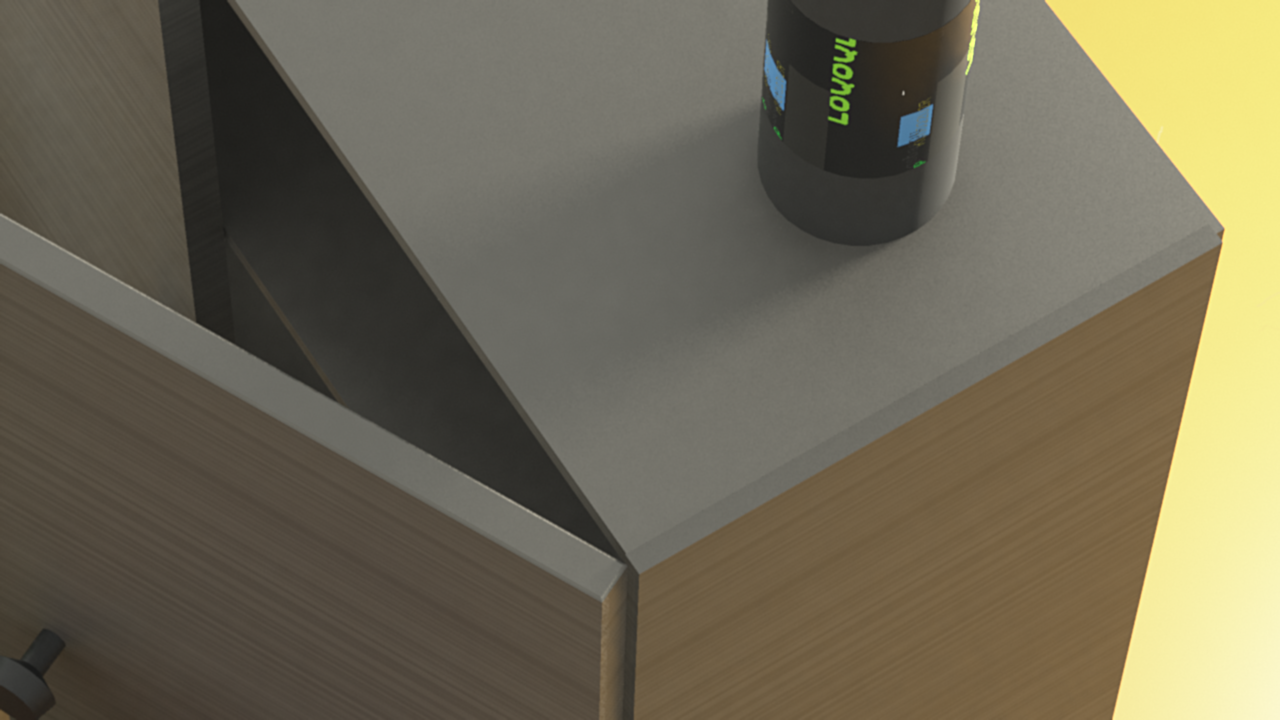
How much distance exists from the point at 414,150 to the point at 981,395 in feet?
0.608

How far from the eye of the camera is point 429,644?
63.63 inches

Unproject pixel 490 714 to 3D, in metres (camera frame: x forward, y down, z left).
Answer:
(1.634, 0.110, 0.046)

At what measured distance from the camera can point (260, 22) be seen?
1606 millimetres

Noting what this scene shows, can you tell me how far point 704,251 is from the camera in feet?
5.153

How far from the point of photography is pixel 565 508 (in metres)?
1.727

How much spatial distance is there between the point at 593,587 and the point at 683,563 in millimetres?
30

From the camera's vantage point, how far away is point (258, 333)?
1.957 meters

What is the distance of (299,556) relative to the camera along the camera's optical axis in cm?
161.8

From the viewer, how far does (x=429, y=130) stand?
1589 millimetres

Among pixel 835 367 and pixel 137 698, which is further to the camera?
pixel 137 698

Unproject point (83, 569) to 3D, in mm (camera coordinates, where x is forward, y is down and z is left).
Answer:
(1734, 69, 182)

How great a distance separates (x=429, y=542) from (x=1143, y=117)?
0.740 meters

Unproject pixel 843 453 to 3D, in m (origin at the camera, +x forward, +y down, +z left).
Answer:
(1.539, 0.027, -0.059)

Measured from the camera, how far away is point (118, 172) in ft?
5.924

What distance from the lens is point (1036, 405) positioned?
5.226ft

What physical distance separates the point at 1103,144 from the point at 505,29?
0.184 meters

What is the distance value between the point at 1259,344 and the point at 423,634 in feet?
2.135

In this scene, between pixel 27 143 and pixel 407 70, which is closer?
pixel 407 70

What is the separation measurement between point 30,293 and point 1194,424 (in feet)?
2.335
